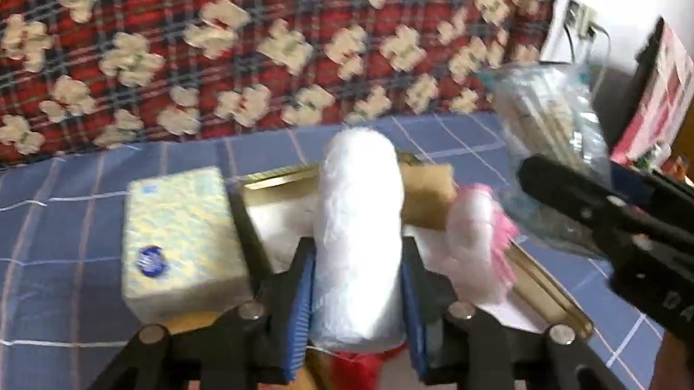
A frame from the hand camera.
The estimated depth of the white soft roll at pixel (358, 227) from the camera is 4 in.
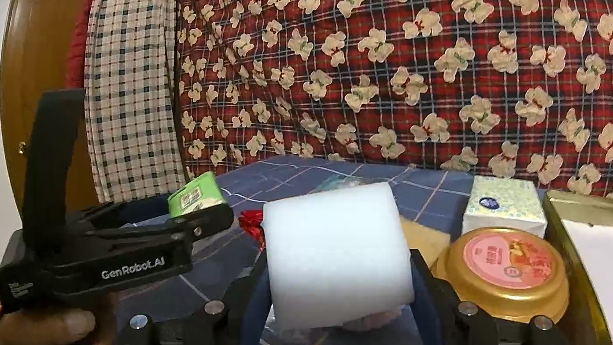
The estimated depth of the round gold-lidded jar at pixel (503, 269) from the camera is 6 in.
